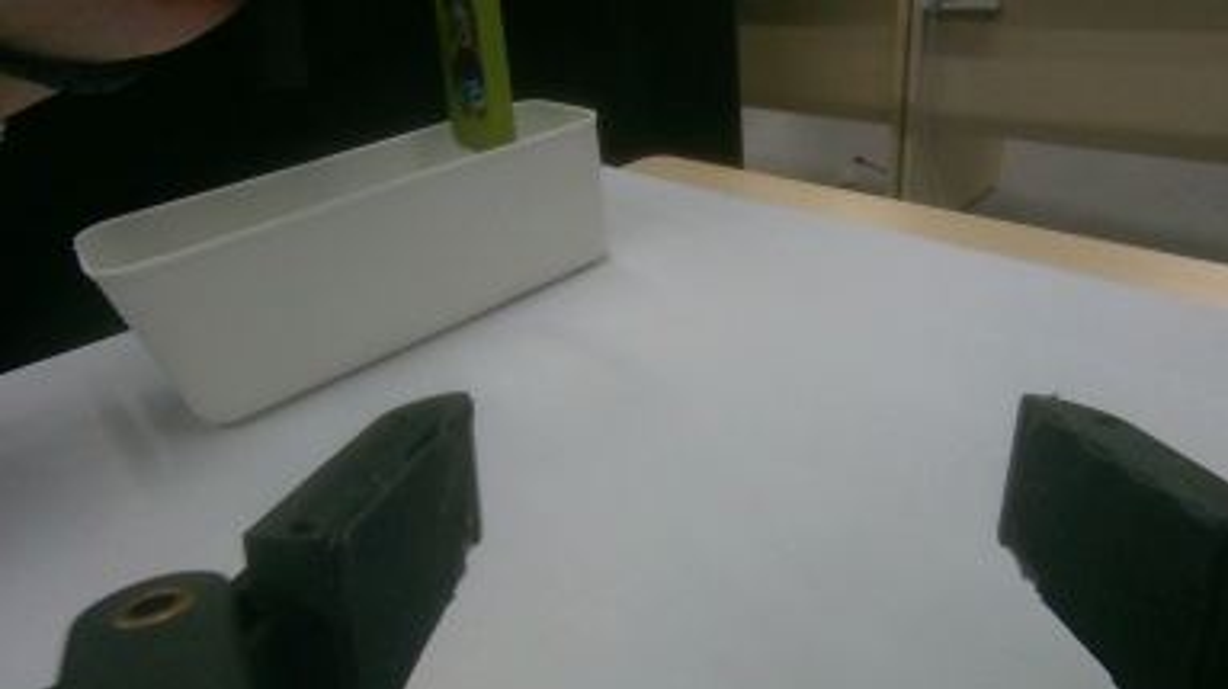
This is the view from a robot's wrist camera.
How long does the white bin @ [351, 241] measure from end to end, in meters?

0.259 meters, roughly.

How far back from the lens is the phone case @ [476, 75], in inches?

Close to 15.6 inches.

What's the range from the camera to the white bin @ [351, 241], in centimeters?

Around 35.8 centimeters.

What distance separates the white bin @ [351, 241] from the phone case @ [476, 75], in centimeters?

Estimated: 12.2 centimeters.

